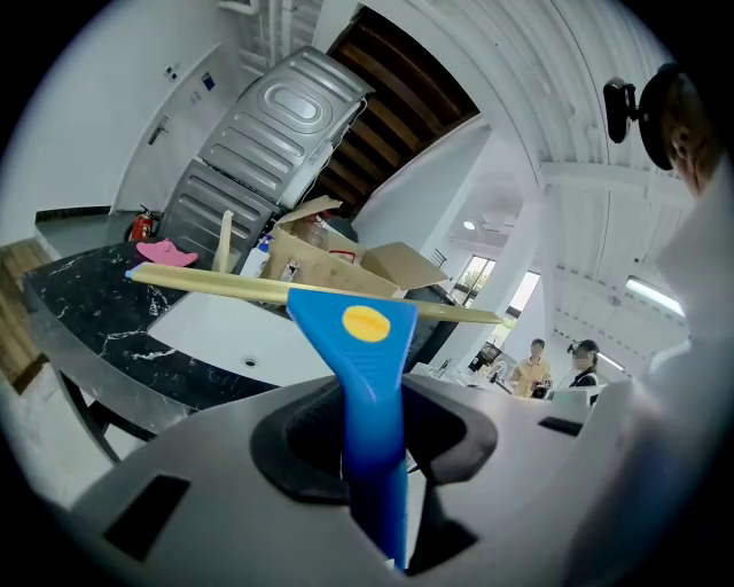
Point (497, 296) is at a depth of 128cm.
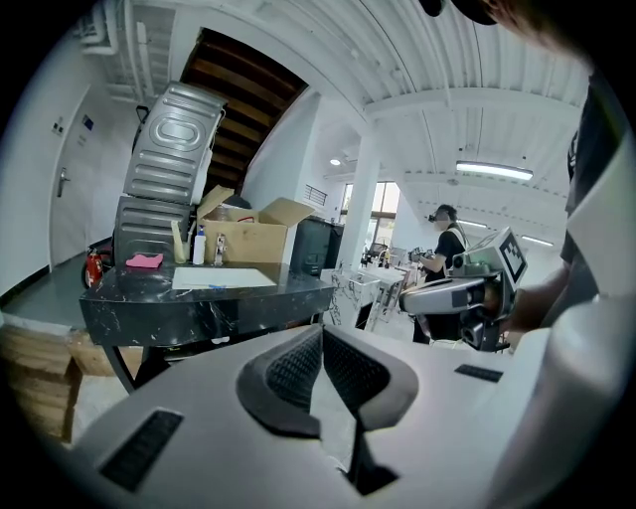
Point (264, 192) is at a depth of 175cm.
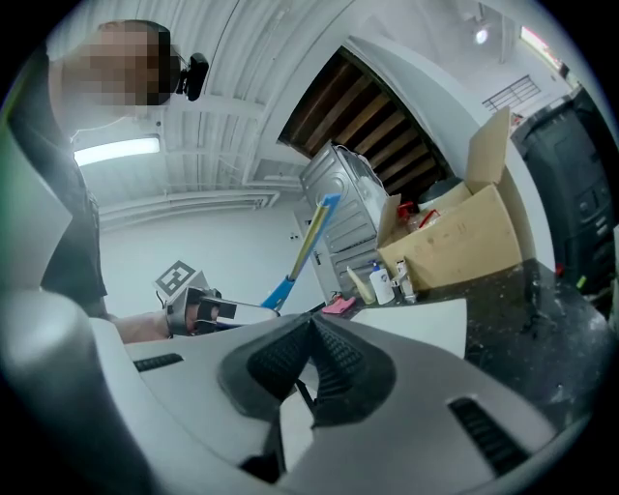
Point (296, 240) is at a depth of 291cm.
